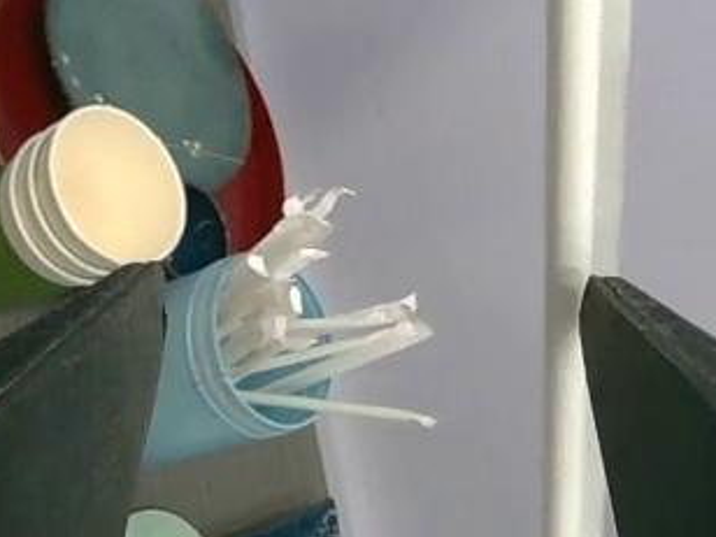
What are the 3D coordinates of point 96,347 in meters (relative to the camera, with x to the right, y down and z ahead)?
(-0.032, 0.010, 0.115)

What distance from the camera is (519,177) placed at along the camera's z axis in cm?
73.4

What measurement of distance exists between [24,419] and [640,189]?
2.102 feet

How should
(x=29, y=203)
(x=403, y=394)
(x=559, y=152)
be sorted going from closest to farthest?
1. (x=559, y=152)
2. (x=29, y=203)
3. (x=403, y=394)

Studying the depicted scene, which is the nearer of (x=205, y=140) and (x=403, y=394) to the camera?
(x=205, y=140)

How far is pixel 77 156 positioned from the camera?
1.495 ft

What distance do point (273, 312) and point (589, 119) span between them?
337 mm

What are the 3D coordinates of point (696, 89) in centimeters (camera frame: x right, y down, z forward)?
(25.1, -13.3, 65.9)

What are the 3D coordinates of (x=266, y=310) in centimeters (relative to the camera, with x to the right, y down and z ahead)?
(-4.5, 2.0, 45.7)

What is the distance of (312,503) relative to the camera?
75.2cm

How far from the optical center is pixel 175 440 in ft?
1.72

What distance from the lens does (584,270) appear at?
14.4cm

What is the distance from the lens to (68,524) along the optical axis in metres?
0.11

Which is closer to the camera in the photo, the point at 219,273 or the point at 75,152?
the point at 75,152

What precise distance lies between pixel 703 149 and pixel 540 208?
0.13m

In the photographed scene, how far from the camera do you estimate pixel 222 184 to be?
72.6 cm

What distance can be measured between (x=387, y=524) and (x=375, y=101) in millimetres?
367

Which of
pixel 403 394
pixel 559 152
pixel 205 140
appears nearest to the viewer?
pixel 559 152

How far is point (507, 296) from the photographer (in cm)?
73.7

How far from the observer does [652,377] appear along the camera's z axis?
0.11 meters

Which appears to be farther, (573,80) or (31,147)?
(31,147)

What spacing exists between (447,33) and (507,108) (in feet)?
0.30

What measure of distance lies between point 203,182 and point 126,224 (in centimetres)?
24.5
